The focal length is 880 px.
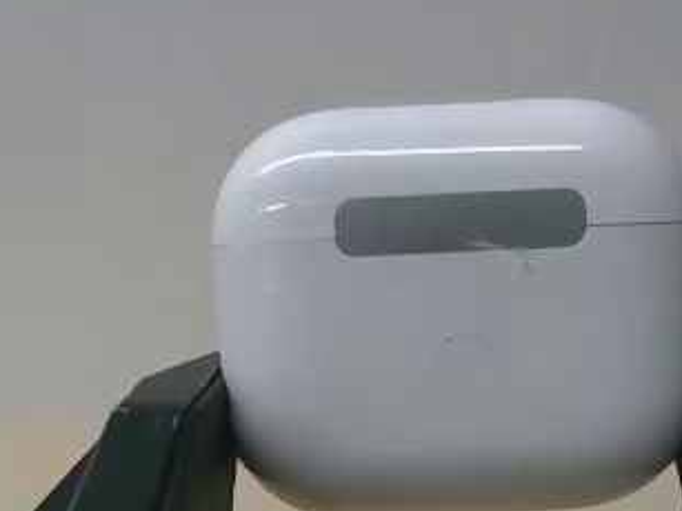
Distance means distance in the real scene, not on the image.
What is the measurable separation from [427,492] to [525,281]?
0.93 inches

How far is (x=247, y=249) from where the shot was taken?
3.44 inches

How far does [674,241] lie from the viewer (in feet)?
0.278

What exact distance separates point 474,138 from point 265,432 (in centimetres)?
3.6

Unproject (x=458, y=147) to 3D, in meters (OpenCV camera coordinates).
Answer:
(0.012, -0.010, 0.087)

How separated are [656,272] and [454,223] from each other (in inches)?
0.79

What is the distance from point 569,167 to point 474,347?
0.065 ft

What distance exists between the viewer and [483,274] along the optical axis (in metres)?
0.085

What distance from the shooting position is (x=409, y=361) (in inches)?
3.35

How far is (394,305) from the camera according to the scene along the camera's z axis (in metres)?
0.085

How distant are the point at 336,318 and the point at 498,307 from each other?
1.6 cm

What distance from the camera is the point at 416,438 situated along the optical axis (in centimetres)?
8.6

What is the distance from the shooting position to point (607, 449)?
84 millimetres

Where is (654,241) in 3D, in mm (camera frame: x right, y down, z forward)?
(30, -1, 84)

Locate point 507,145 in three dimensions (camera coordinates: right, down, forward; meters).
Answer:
(0.016, -0.011, 0.087)

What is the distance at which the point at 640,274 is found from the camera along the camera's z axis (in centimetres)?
8.4

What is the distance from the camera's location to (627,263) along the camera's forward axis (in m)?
0.084

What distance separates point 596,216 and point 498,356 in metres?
0.016
